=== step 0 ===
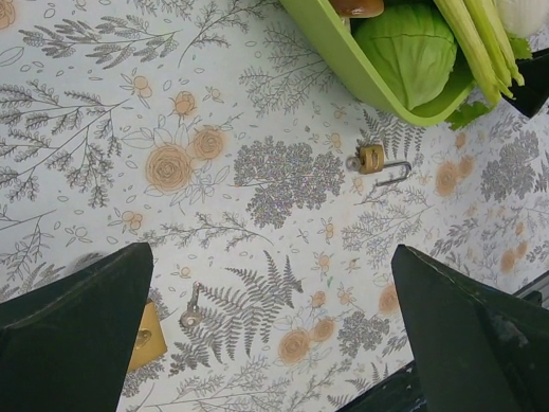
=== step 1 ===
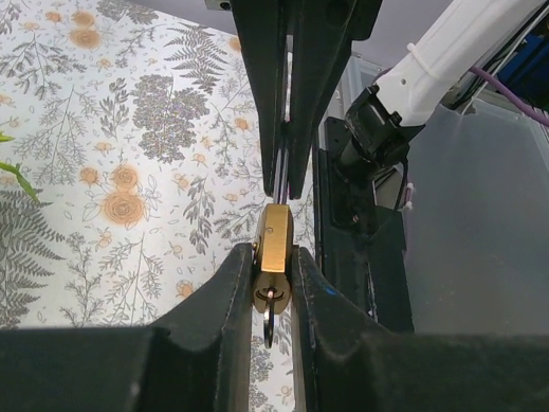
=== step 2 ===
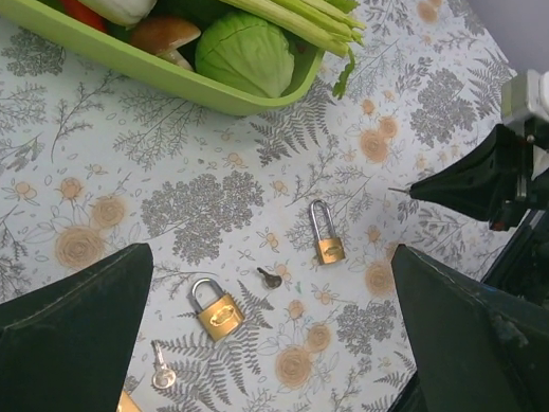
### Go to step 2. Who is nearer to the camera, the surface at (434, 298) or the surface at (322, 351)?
the surface at (434, 298)

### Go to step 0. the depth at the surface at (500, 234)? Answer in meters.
0.628 metres

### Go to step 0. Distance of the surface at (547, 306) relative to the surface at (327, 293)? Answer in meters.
0.530 metres

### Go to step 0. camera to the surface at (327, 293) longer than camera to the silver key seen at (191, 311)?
yes

